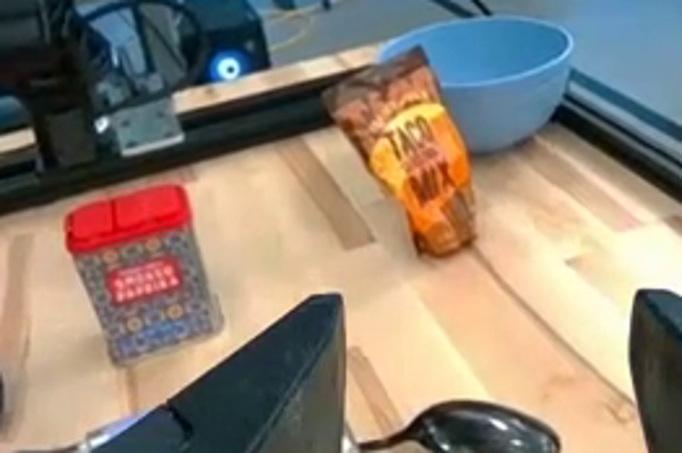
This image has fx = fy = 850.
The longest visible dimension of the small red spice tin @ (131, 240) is eighty-six millimetres.
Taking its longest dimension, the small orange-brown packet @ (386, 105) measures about one hundred twenty-two millimetres.
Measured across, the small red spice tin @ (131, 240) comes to sixty-one millimetres.
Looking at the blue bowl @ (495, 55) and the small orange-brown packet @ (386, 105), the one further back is the blue bowl.
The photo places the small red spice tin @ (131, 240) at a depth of four hundred forty-four millimetres.
